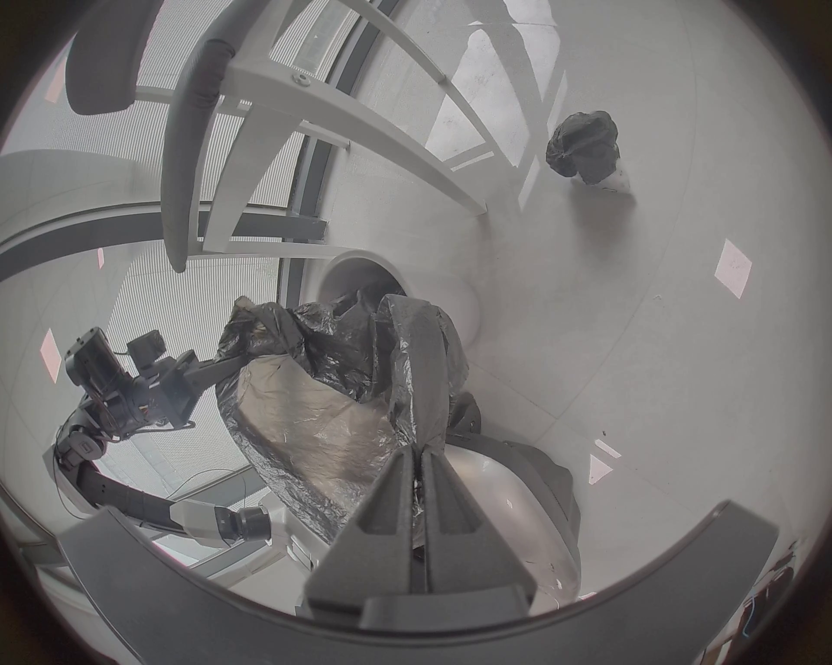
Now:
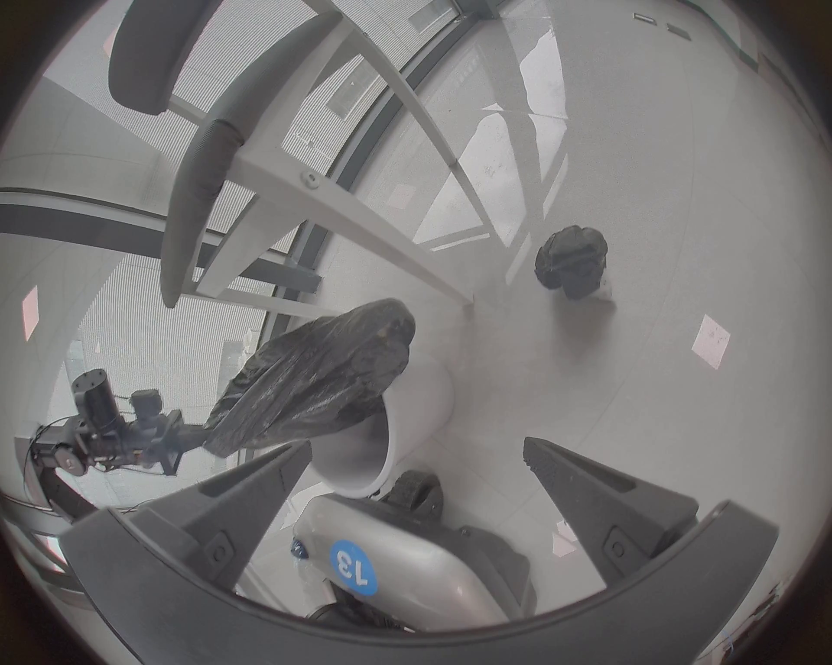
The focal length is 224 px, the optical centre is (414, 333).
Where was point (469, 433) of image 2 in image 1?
[499, 347]
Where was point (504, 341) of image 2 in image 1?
[524, 246]
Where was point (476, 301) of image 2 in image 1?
[489, 209]
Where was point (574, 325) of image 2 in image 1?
[594, 222]
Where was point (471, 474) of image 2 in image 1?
[506, 389]
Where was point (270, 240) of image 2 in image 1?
[269, 156]
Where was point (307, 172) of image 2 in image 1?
[297, 74]
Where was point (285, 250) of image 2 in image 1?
[284, 204]
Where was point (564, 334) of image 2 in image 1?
[585, 231]
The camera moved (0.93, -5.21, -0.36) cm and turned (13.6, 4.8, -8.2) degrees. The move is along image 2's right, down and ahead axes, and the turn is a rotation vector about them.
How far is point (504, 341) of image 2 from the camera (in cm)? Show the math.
Same point in image 1: (524, 246)
Lens distortion: too large to triangulate
Depth ≈ 40.3 cm
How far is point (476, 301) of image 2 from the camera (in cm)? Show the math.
Same point in image 1: (489, 209)
Lens distortion: too large to triangulate
Depth ≈ 43.6 cm
